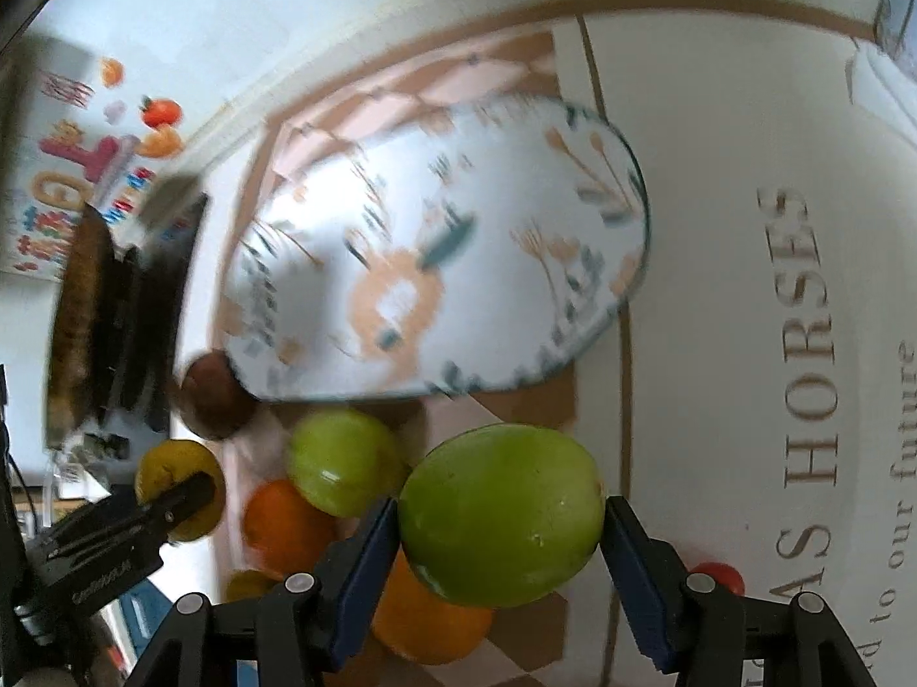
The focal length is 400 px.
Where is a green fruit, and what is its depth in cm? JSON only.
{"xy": [502, 508], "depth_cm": 9.0}
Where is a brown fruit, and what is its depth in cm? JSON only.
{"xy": [214, 406], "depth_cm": 21.2}
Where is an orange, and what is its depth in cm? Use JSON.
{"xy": [423, 628], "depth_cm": 14.5}
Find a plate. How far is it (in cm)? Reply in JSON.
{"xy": [463, 253], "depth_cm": 18.9}
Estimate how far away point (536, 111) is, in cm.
16.2
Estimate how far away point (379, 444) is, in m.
0.17
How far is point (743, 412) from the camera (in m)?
0.15
